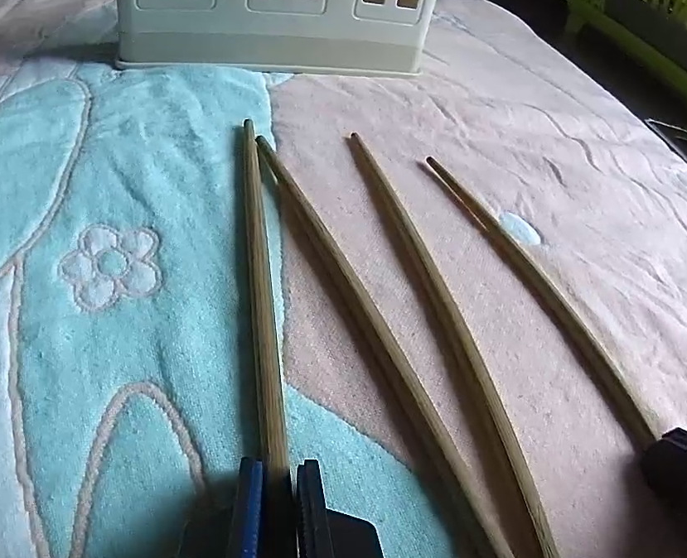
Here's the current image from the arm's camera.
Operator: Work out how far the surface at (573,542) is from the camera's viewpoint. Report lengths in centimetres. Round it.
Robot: Looks like 13 cm.
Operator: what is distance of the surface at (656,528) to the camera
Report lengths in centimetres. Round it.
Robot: It's roughly 13 cm from the lens.
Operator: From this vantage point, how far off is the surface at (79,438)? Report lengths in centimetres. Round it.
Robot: Close to 12 cm.
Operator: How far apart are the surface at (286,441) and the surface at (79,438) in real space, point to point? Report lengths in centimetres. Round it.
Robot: Close to 6 cm.
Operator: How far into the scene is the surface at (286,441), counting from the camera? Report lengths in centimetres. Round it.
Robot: The depth is 13 cm.
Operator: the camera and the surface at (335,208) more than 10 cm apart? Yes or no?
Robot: Yes
